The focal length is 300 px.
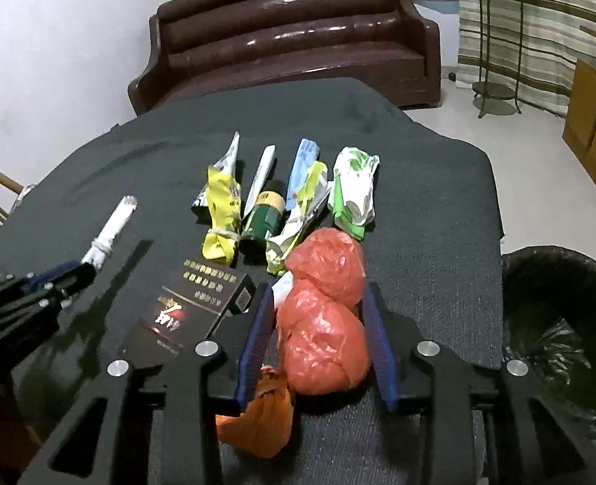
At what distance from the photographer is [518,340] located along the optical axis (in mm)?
292

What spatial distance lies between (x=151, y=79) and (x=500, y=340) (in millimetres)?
2122

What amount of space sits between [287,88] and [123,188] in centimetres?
34.9

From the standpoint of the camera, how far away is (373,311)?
101mm

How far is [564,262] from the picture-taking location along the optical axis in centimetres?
25.6

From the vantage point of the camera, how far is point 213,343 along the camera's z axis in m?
0.080

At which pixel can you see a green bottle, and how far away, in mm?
(263, 220), 214 mm

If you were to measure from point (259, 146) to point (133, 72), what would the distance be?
6.977 ft

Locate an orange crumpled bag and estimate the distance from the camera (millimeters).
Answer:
(260, 416), 102 millimeters

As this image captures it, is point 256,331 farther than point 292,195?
No

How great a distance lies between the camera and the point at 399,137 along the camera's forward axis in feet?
0.971

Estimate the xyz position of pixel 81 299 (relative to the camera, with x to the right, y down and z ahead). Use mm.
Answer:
(-195, 54, 218)

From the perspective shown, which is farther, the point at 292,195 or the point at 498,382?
the point at 292,195

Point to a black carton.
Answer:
[187,308]

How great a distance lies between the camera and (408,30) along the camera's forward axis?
4.667 feet

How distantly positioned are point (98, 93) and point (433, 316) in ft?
7.137

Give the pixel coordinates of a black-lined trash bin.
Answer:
(568, 342)

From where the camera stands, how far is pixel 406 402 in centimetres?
6.3

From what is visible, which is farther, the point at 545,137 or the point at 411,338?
the point at 545,137

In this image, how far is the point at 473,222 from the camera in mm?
196

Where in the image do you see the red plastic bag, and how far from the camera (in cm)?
(324, 323), 11.8 cm

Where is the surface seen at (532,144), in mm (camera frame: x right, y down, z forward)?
(1209, -486, 1159)
